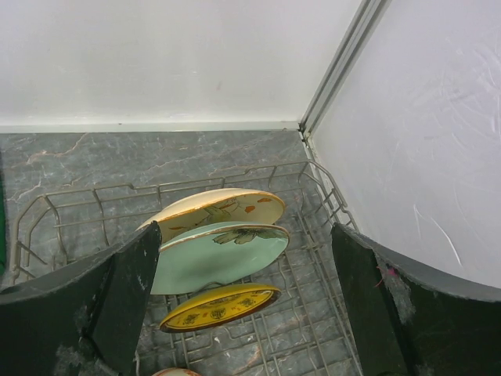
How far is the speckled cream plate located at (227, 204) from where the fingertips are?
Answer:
185 mm
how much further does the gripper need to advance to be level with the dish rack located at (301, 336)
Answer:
43 mm
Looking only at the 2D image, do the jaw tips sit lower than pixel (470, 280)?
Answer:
no
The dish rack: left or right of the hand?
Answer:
right
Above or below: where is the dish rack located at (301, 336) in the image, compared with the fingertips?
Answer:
below
